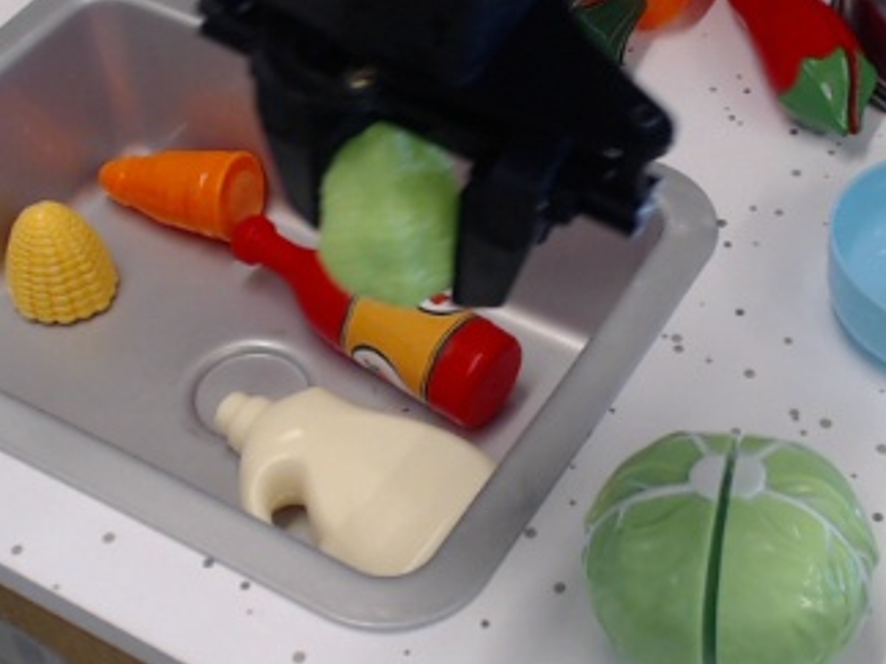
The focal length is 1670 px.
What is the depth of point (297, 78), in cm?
33.0
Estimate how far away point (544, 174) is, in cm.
31.7
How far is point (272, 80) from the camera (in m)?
0.330
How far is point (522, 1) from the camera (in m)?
0.318
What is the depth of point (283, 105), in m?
0.335
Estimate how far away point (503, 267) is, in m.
0.339
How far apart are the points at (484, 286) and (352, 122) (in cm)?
4.8
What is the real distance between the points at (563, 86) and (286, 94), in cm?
5.8
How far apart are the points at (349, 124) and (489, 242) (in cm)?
5.0
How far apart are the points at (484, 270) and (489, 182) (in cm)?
3.0
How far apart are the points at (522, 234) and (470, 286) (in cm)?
3.0
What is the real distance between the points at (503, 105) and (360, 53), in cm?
2.9
